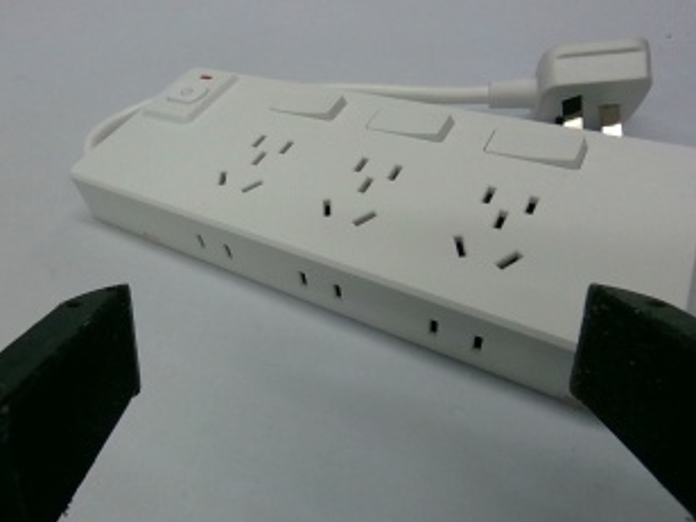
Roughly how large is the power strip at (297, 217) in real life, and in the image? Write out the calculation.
Actual span ≈ 20.5 cm
Edge pixels: (75, 180), (688, 284)
Span in pixels = √((688 − 75)² + (284 − 180)²) = 622 px
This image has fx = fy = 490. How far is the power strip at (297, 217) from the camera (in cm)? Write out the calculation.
Depth = focal length × actual span / span in pixels = 490 × 20.5 / 622 = 16.1 cm
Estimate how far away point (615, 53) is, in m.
0.170
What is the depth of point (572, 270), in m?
0.130
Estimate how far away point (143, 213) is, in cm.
18.7
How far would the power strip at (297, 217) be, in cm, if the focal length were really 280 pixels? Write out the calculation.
Depth = focal length × actual span / span in pixels = 280 × 20.5 / 622 = 9.2 cm
